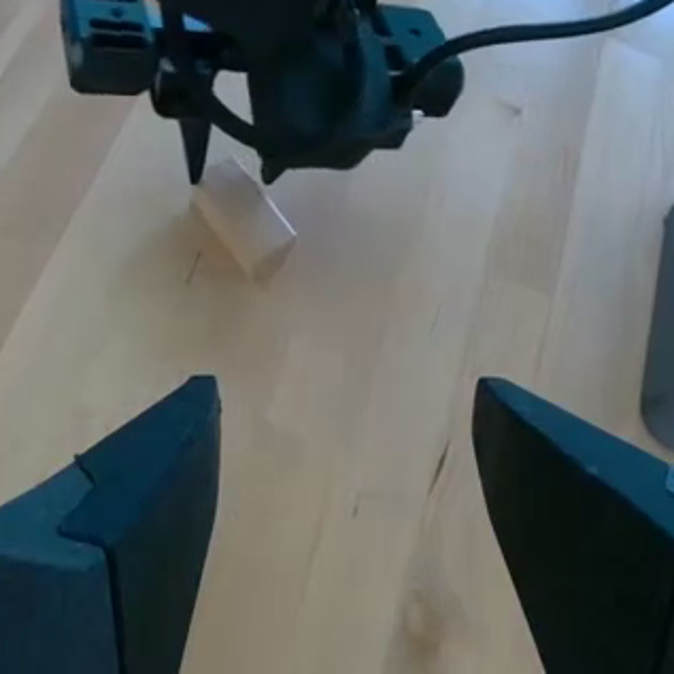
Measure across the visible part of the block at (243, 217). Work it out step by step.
Real size ≈ 3.7 cm
Edge pixels: (217, 237), (270, 197)
Apparent size = √((270 − 217)² + (237 − 197)²) = 66 px
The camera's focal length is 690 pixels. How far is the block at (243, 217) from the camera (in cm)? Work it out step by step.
Depth = focal length × real size / apparent size = 690 × 3.7 / 66 = 38.7 cm
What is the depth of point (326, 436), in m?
0.367
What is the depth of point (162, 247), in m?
0.392
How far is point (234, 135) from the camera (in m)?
0.291
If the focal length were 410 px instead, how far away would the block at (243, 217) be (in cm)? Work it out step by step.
Depth = focal length × real size / apparent size = 410 × 3.7 / 66 = 23.0 cm
